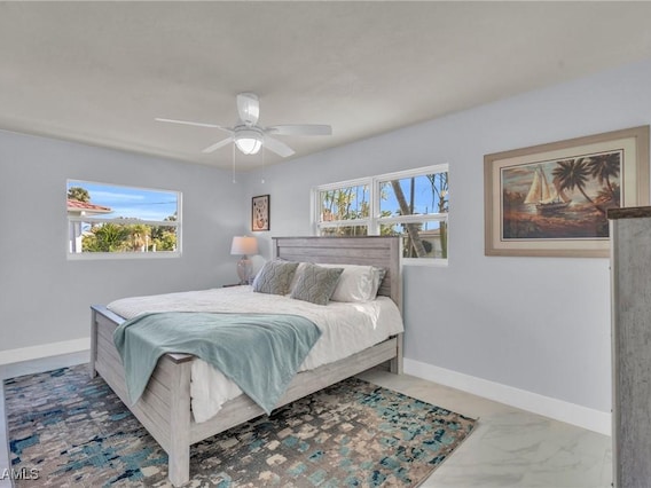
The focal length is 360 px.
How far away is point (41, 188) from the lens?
3954 mm

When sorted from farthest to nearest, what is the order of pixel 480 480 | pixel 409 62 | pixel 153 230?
pixel 153 230 > pixel 409 62 > pixel 480 480

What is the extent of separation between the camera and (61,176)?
407 centimetres

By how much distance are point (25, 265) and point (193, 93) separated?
2.83 meters

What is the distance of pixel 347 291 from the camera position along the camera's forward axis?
11.2ft

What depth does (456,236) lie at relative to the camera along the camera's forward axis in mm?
3205

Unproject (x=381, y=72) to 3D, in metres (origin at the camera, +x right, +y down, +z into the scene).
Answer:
(0.38, -1.16, 2.44)

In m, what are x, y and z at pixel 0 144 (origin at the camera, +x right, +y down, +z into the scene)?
(-3.31, -1.01, 3.70)

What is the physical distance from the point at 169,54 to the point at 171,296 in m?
2.21

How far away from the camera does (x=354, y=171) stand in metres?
4.11

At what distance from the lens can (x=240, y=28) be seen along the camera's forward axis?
1.94 metres

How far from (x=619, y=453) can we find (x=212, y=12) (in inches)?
99.9

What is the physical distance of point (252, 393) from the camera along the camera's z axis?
212 centimetres

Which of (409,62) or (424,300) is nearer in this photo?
(409,62)

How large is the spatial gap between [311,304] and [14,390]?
8.52 ft

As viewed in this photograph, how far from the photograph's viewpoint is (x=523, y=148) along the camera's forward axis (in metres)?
2.80

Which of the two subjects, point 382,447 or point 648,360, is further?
point 382,447

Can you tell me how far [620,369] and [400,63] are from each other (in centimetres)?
199

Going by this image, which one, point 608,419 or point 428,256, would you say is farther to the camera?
point 428,256

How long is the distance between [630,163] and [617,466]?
193 cm

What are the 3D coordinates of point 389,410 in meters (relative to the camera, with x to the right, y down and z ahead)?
(0.48, 1.26, 2.74)

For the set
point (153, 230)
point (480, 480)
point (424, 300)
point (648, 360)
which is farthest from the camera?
point (153, 230)

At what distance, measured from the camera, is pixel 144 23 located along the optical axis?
190 cm
